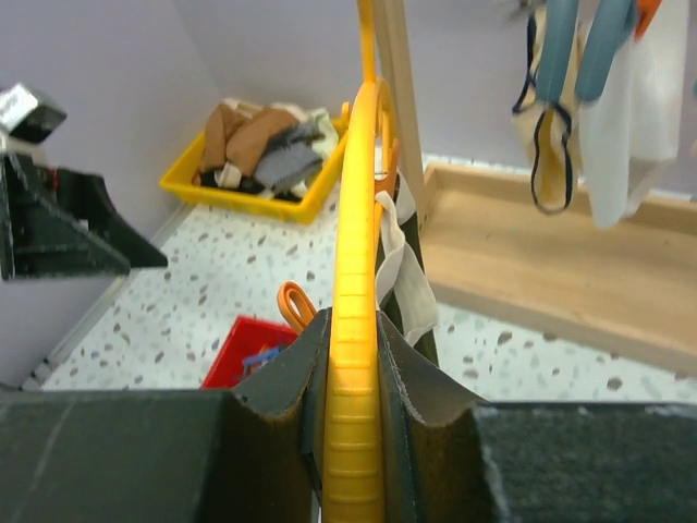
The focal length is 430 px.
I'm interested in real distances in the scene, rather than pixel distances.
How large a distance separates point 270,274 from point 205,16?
21.26 inches

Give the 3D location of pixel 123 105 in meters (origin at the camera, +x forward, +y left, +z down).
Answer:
(0.826, 0.455, -0.317)

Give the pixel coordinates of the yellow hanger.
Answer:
[356,251]

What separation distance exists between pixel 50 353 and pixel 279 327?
523 millimetres

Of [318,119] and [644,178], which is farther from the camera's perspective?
[318,119]

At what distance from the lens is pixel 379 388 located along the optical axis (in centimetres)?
9.6

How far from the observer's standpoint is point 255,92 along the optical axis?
95.7cm

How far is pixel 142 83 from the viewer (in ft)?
2.77

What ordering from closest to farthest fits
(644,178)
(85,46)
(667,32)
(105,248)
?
1. (667,32)
2. (105,248)
3. (644,178)
4. (85,46)

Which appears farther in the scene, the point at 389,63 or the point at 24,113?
the point at 389,63

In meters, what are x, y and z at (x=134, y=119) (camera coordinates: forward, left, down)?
(0.850, 0.446, -0.298)

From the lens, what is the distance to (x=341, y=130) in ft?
2.88

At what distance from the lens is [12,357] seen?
0.77 meters

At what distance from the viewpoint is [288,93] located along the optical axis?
91.0 centimetres

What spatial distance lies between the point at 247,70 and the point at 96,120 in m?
0.32

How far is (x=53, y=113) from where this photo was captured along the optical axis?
378mm

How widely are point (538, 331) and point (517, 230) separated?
17.9cm

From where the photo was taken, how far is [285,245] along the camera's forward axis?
79.8cm
